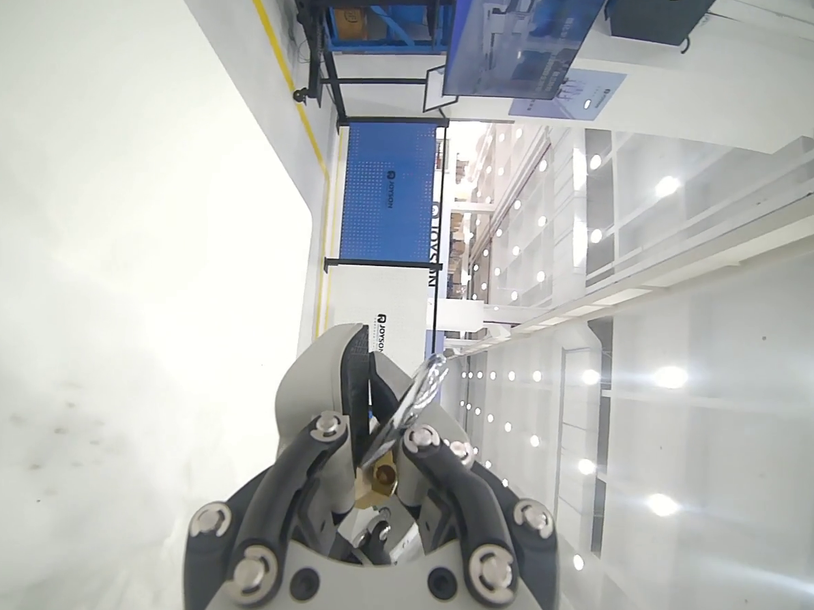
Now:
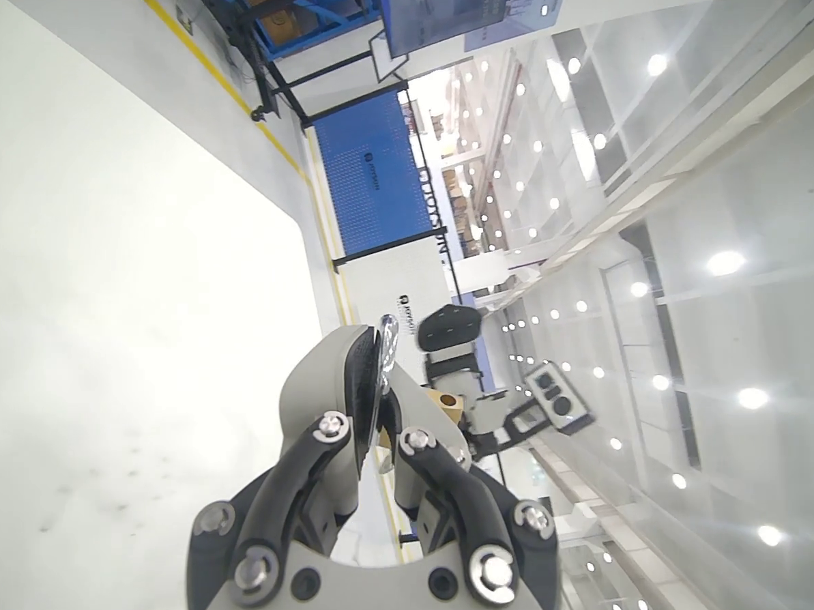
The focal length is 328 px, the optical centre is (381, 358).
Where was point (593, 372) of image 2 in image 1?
[529, 439]
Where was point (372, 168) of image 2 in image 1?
[390, 186]
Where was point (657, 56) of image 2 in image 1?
[669, 178]
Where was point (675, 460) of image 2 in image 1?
[579, 541]
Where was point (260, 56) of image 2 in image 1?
[322, 43]
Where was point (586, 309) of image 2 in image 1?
[540, 380]
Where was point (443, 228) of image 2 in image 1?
[438, 265]
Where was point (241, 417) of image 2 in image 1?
[195, 396]
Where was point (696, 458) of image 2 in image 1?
[598, 545]
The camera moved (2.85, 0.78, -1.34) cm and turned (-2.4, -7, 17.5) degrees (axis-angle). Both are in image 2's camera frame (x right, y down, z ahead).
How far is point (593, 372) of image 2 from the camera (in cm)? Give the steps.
Match in image 1: (529, 439)
Lens distortion: small
Without the rotation = (529, 439) rotated by (2.4, 7, -17.5) degrees = (596, 372)
Shift in x = 596 - 593 = 3 px, too small to triangulate
Estimated depth ≈ 698.6 cm
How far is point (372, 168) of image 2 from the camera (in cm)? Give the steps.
Match in image 1: (390, 186)
Lens distortion: small
Without the rotation = (390, 186) rotated by (2.4, 7, -17.5) degrees = (375, 167)
Shift in x = 375 - 372 = 3 px, too small to triangulate
Estimated depth ≈ 293.7 cm
